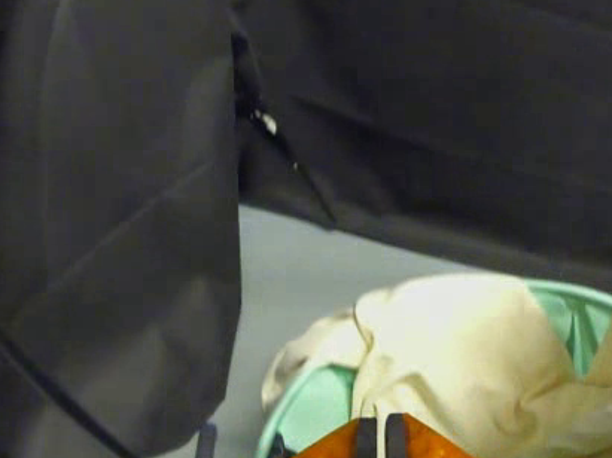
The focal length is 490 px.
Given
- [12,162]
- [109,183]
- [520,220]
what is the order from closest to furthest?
1. [12,162]
2. [109,183]
3. [520,220]

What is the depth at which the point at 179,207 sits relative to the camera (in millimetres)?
779

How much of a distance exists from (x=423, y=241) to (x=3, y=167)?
2.953 feet

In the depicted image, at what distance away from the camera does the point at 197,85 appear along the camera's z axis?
74.6cm

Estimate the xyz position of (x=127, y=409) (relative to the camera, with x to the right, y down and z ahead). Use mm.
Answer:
(-310, 341, 710)

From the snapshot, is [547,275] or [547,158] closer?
[547,158]

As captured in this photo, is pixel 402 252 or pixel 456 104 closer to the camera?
pixel 456 104

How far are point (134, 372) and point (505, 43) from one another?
86.7 cm

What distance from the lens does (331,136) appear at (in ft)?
3.177

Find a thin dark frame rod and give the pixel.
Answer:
[17,350]

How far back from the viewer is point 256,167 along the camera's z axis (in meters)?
1.072

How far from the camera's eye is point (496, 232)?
3.428ft

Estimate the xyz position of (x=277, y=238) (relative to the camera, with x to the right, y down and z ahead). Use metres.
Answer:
(-0.068, 0.027, 1.134)

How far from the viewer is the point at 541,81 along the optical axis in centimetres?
70.2

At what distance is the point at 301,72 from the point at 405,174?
0.330m

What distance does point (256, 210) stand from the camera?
119.1 centimetres

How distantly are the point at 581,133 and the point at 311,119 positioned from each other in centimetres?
53.3

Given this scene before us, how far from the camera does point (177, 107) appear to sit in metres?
0.728
